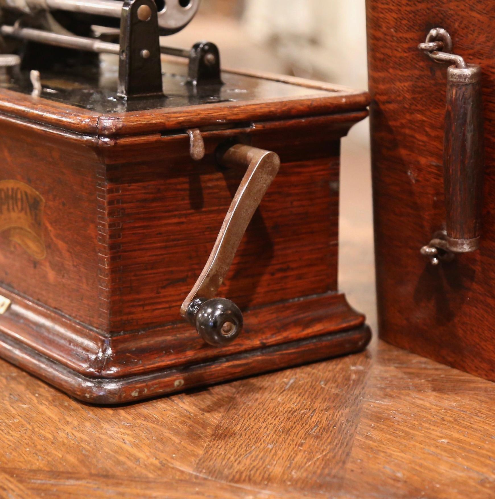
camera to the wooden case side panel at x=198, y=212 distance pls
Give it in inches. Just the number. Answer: 30.8
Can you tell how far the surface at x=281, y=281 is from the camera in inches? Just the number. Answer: 32.6
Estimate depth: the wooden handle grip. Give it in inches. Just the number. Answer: 29.9
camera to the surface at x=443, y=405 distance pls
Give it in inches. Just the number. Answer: 30.4
